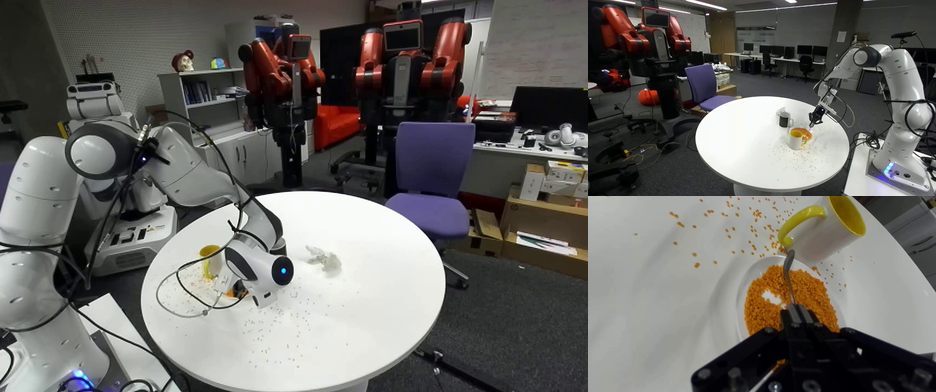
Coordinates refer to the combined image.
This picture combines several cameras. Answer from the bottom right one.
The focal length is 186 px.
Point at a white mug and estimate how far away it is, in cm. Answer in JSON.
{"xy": [815, 241], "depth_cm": 27.0}
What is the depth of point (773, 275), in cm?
25.2
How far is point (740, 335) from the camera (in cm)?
18.7
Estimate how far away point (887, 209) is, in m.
1.96
